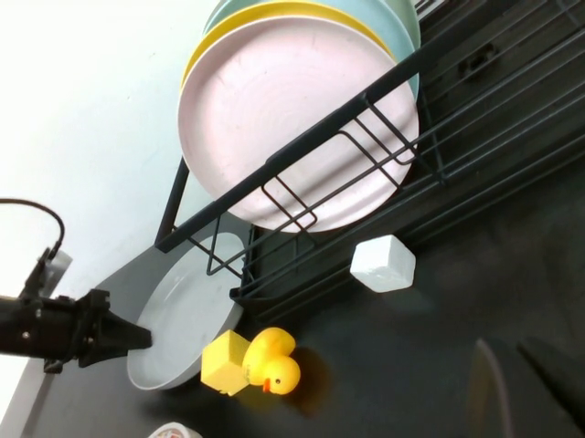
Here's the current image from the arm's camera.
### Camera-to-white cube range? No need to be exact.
0.41 m

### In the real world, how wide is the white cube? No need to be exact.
0.05 m

